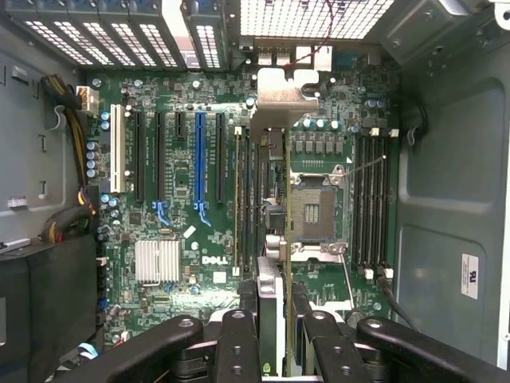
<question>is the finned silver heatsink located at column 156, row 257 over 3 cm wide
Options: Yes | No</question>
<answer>Yes</answer>
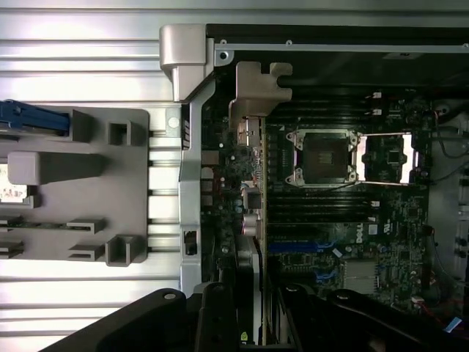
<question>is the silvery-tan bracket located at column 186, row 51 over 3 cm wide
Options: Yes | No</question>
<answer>Yes</answer>
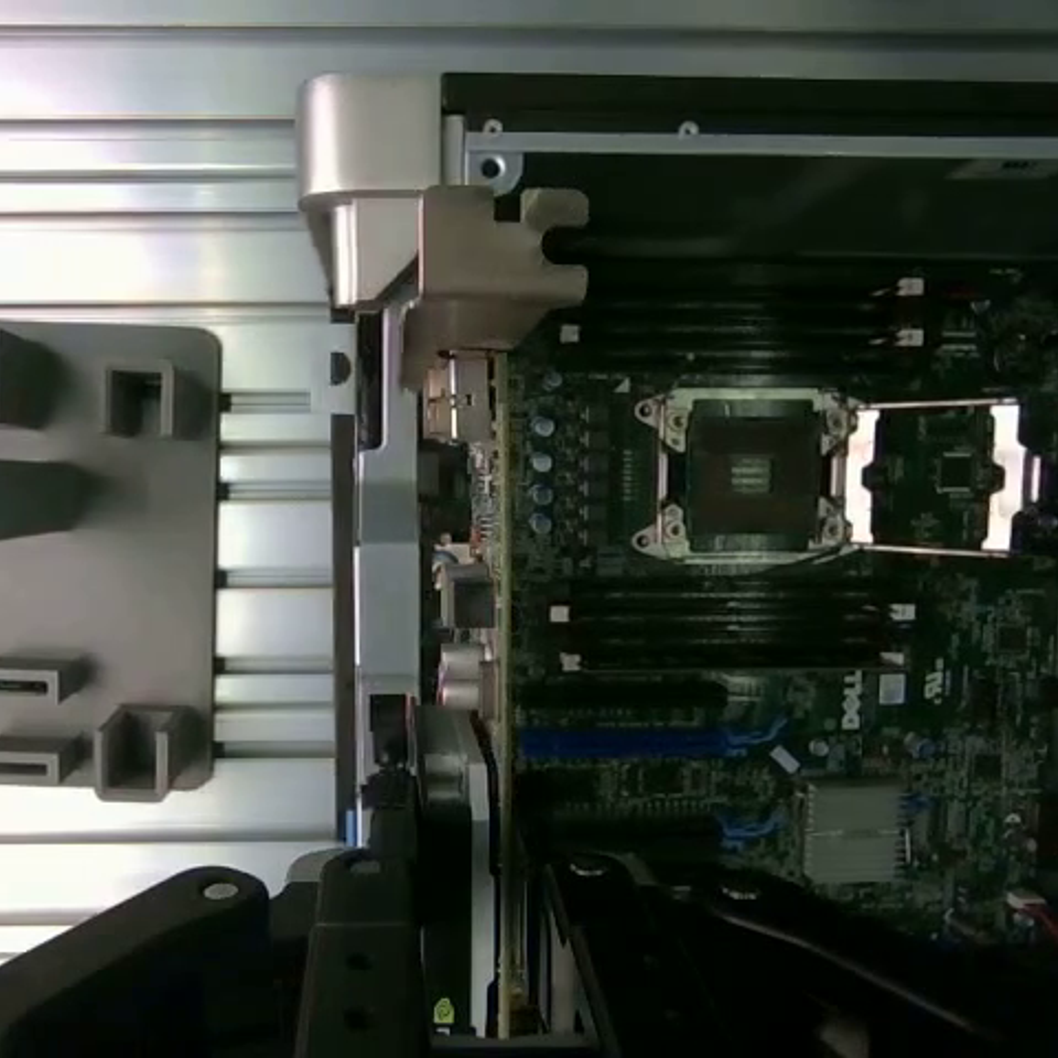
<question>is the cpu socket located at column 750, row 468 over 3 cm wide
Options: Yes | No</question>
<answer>Yes</answer>
